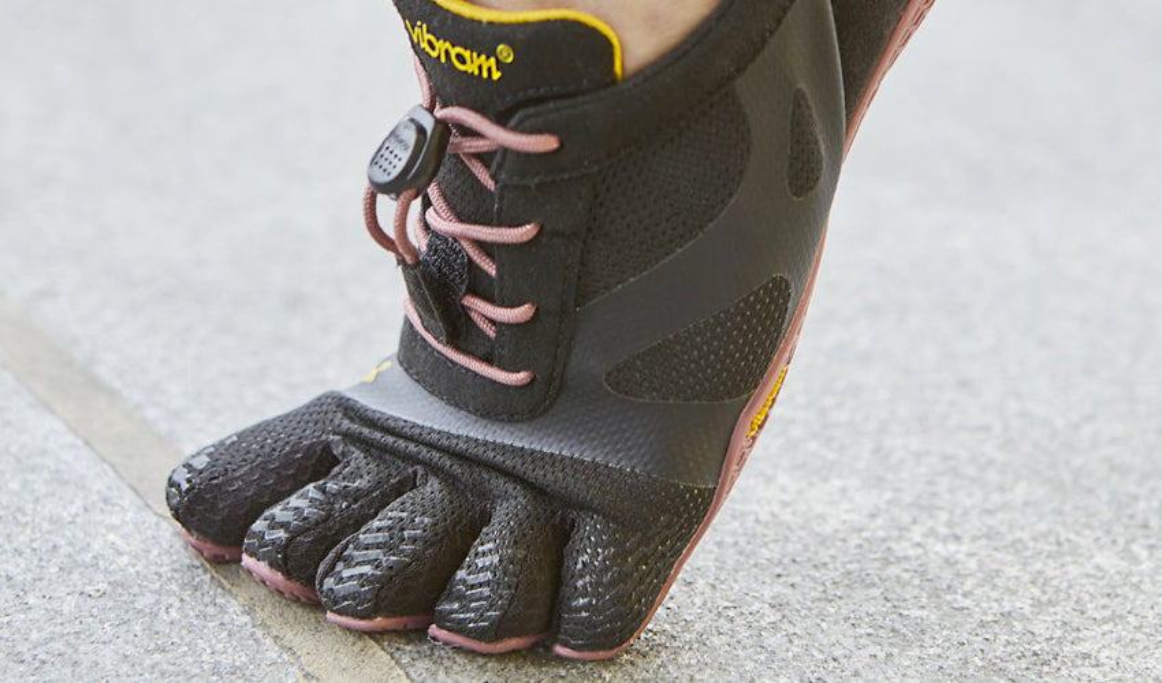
<question>distance from camera to the black cord lock? Tell me briefly.</question>
<answer>49.0 centimeters from the camera.</answer>
<question>What's the black cord lock's width? Tell me briefly.</question>
<answer>About 1.5 centimeters.</answer>
<question>What would a ruler say the black cord lock is, lengthwise? Answer in a sentence.</question>
<answer>It's 2.3 centimeters long.</answer>
